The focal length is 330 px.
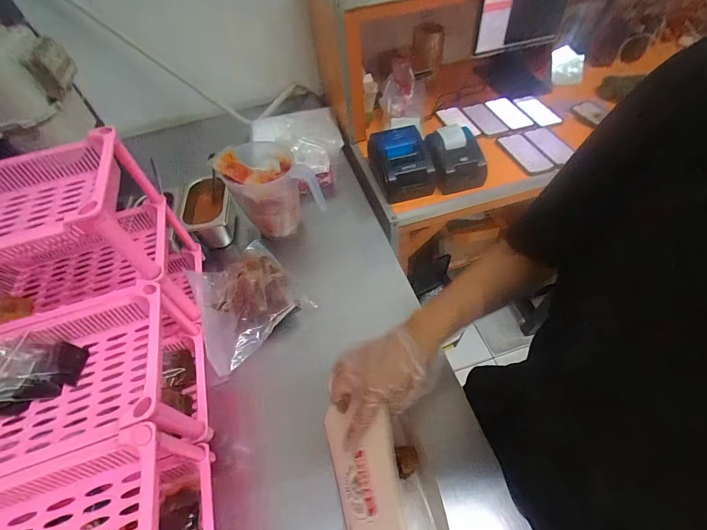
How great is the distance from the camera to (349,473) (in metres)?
0.399

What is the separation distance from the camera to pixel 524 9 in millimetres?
792

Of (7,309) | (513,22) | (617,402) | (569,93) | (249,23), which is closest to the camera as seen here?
(617,402)

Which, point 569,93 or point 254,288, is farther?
point 569,93

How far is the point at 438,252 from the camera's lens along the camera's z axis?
4.047ft

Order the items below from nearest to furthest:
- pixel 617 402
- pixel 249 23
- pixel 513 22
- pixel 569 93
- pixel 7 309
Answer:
pixel 617 402
pixel 7 309
pixel 249 23
pixel 513 22
pixel 569 93

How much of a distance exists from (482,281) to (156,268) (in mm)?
460

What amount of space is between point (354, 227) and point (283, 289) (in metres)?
0.296

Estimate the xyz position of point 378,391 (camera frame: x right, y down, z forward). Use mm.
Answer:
(30, 149, 386)

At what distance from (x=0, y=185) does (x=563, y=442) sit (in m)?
0.853

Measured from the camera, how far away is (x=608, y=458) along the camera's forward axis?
1.235 feet

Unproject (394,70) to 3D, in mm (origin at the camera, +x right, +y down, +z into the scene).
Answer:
(121, -571, 967)

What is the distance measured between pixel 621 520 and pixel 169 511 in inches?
21.85

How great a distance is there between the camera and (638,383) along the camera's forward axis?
38.2 cm

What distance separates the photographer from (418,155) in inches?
31.56

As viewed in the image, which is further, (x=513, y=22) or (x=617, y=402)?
(x=513, y=22)

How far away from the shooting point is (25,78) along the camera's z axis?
1.836 feet

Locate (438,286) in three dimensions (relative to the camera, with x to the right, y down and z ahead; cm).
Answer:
(34.3, 8.6, 133.4)

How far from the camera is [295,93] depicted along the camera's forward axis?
1.175 meters

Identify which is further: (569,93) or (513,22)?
(569,93)

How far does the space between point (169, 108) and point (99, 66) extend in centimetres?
19.6

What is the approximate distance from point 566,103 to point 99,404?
1.478 metres

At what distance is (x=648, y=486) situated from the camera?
351mm
